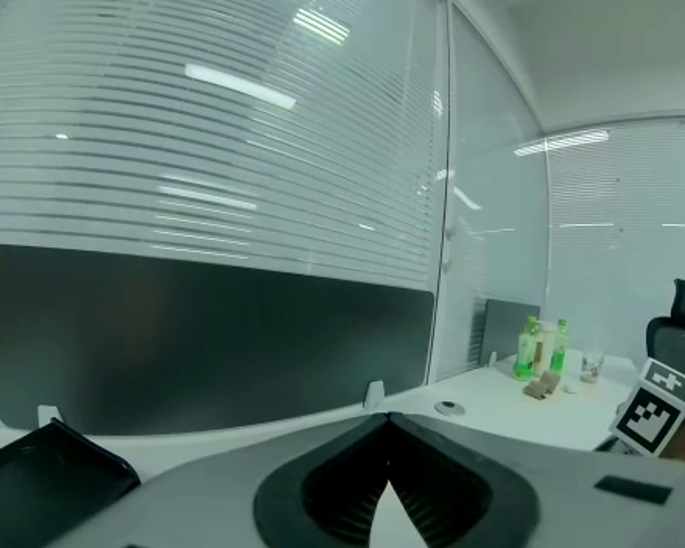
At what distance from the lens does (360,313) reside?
0.42 meters

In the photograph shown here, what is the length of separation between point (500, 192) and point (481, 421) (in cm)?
85.2

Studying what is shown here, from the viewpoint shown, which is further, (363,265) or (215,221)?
(363,265)

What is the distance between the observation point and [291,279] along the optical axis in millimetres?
353

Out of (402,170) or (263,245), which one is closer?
(263,245)

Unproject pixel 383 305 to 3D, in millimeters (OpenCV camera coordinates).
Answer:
(79, 61, 444)

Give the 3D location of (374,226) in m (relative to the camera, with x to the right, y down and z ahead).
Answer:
(0.065, -0.100, 0.488)

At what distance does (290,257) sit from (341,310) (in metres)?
0.12

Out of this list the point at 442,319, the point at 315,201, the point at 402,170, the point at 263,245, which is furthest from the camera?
the point at 442,319

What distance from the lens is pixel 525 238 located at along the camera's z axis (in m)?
0.97

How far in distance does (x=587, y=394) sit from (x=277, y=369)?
83.3 cm

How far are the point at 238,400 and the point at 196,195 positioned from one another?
30.5 centimetres

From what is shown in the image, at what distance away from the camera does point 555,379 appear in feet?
1.50

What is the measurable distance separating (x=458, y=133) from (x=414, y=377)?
0.74 m

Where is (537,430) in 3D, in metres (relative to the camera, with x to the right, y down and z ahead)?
(0.376, 0.306, 0.302)

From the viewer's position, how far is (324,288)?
0.38 metres

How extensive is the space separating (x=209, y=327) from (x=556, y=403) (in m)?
0.76

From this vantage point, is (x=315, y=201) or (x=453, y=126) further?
(x=453, y=126)

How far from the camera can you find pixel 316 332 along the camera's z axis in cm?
37.5

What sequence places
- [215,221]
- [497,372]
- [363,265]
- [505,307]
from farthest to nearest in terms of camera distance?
1. [505,307]
2. [497,372]
3. [363,265]
4. [215,221]

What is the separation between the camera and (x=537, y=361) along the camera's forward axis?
1.895ft

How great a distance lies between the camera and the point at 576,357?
79.7 cm

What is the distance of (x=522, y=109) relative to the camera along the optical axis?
104.8 centimetres
